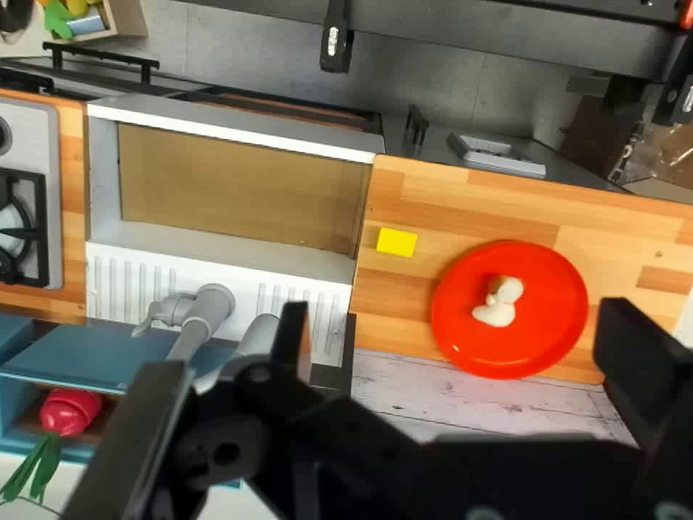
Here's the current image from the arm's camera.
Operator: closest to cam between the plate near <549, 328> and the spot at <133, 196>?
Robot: The nearer one is the plate near <549, 328>.
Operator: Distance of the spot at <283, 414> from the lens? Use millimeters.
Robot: Its depth is about 97 mm.
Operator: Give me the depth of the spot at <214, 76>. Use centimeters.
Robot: The camera is 119.0 cm from the spot at <214, 76>.
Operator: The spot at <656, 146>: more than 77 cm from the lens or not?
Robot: yes
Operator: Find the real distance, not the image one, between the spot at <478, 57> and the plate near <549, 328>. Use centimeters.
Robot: Approximately 71.4 cm.
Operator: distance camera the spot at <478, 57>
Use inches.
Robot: I'd say 44.6 in.
